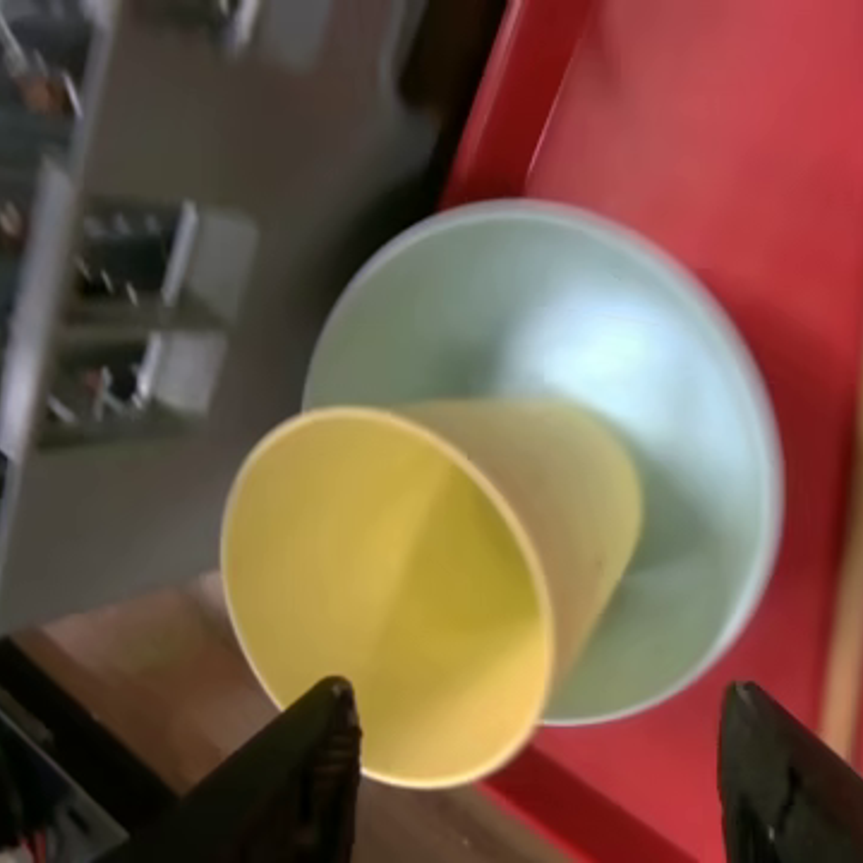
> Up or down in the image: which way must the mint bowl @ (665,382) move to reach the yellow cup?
down
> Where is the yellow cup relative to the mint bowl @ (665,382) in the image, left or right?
left
